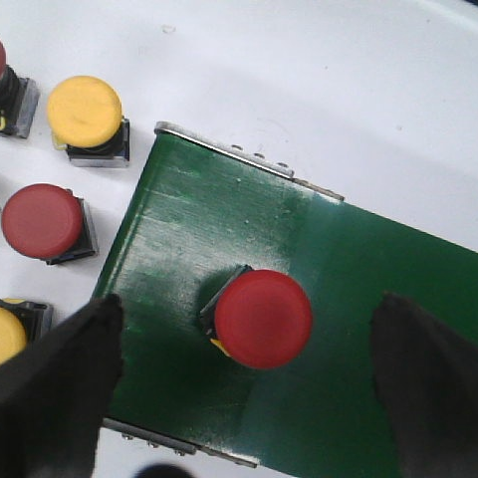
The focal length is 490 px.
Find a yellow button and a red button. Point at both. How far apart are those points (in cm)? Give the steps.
Yellow button: pixel (85, 110), depth: about 25.5 cm
Red button: pixel (263, 319), depth: about 18.9 cm
Gap across the image: about 13.1 cm
Depth gap = 25.5 - 18.9 = 6.6 cm
Total distance = sqrt(gap across the image^2 + depth gap^2) = sqrt(13.1^2 + 6.6^2) = 14.7 cm
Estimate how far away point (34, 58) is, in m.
0.328
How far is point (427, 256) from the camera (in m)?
0.280
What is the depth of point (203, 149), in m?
0.267
